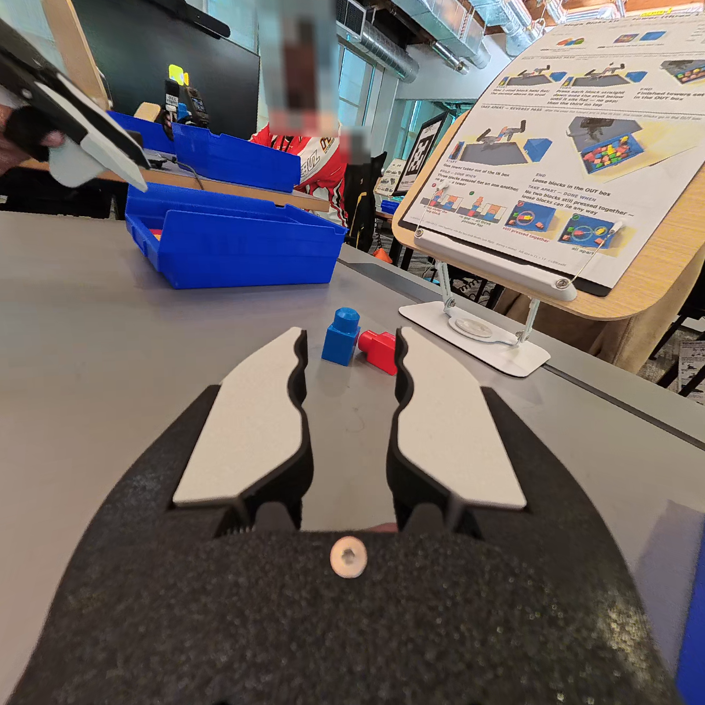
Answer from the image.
the point at (673, 626) distance to camera: 0.170m
camera range gap the point at (560, 311) over the point at (21, 79): 1.191m
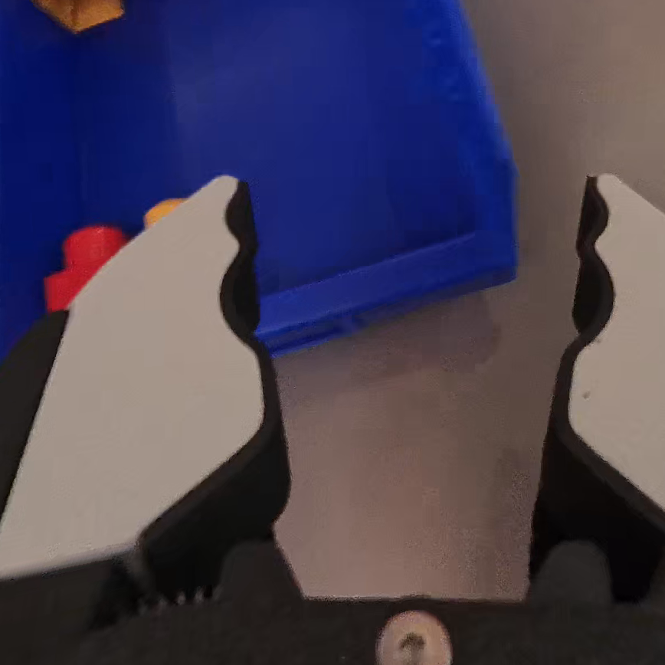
the point at (302, 498) distance to camera: 0.269m
camera range gap the point at (623, 118) over the point at (185, 341): 0.157m
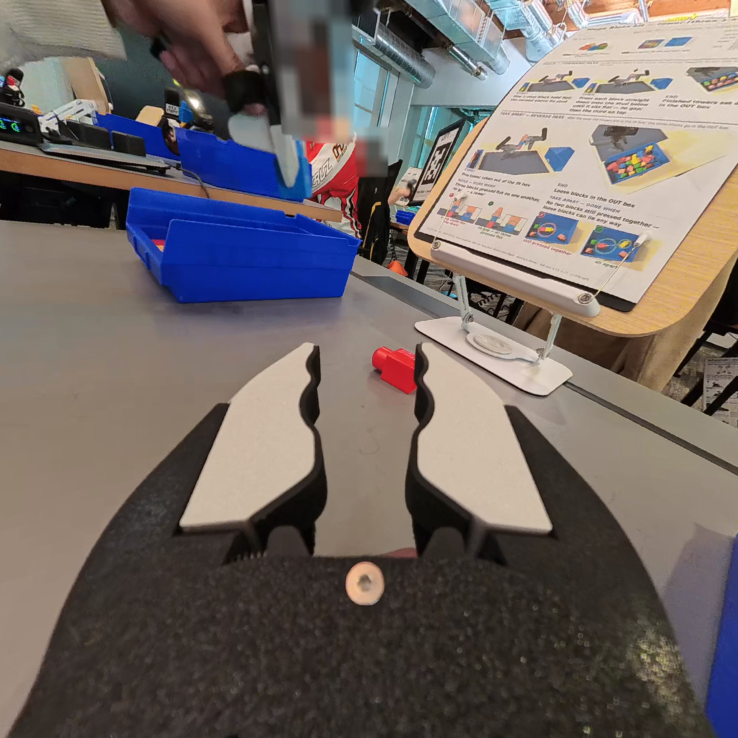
the point at (269, 674) distance to camera: 0.040m
camera range gap the point at (577, 281) over the point at (454, 467): 0.266m
